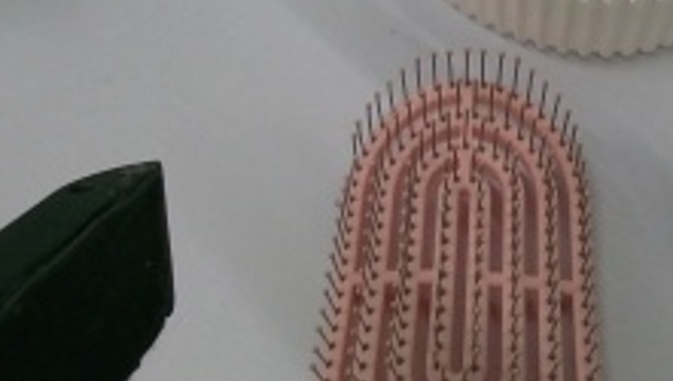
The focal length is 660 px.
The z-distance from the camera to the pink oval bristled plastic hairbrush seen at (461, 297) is 7 inches.
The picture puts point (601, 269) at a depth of 7 inches.
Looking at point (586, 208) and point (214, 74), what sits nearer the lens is point (586, 208).
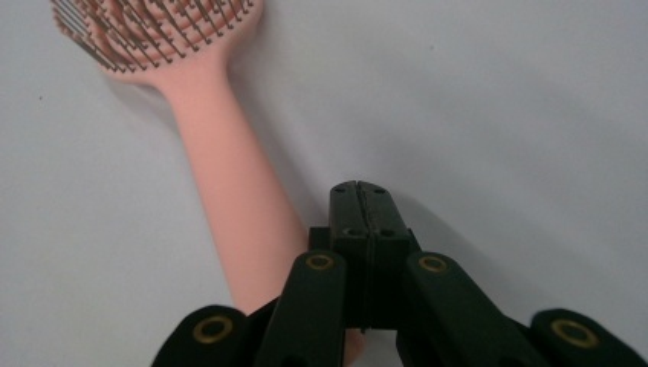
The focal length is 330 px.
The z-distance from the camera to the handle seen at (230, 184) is 4 inches.
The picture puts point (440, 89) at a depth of 5 inches.
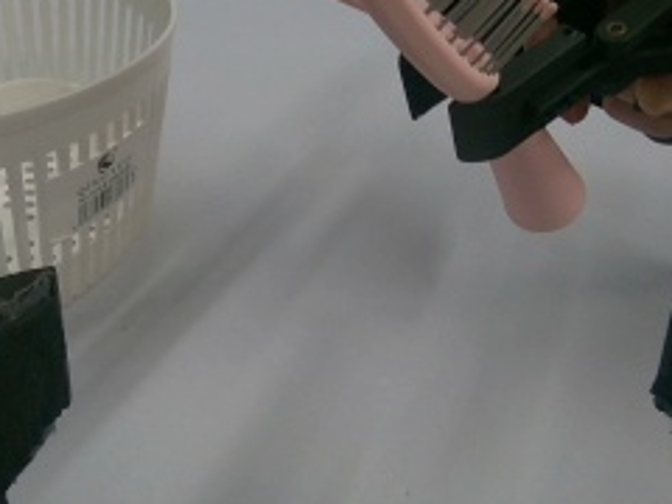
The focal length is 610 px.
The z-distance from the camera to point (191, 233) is 11 inches.
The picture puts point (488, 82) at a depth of 5 inches.
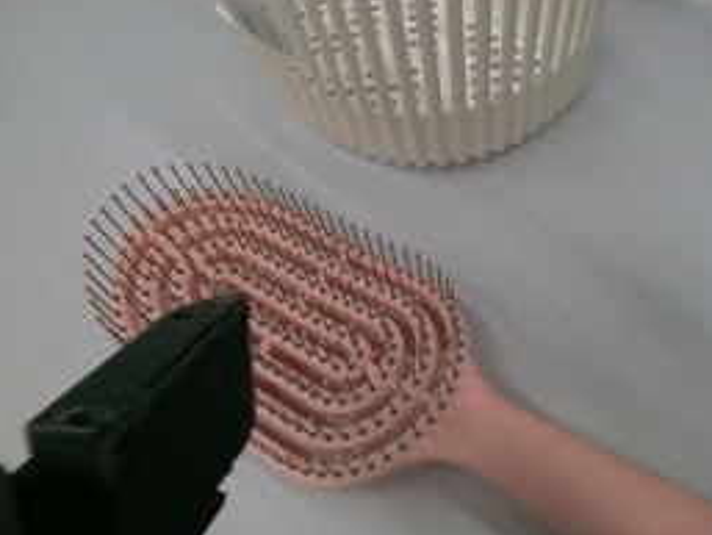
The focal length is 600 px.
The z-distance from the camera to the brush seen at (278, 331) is 7 inches.
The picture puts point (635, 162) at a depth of 8 inches.
